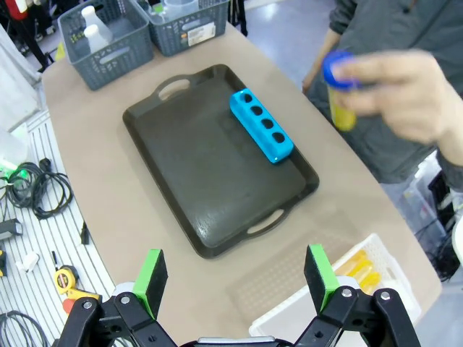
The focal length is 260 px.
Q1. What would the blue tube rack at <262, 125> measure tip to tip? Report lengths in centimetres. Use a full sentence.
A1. The overall length of the blue tube rack at <262, 125> works out to 17.7 centimetres.

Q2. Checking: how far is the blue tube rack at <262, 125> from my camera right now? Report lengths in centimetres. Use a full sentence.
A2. From where the picture was taken, the blue tube rack at <262, 125> is about 53.9 centimetres away.

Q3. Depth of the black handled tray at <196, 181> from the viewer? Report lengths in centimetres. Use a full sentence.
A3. The camera is separated from the black handled tray at <196, 181> by 53.6 centimetres.

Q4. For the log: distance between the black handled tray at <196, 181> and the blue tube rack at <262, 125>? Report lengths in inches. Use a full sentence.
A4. The straight-line distance between the black handled tray at <196, 181> and the blue tube rack at <262, 125> is 7.1 inches.

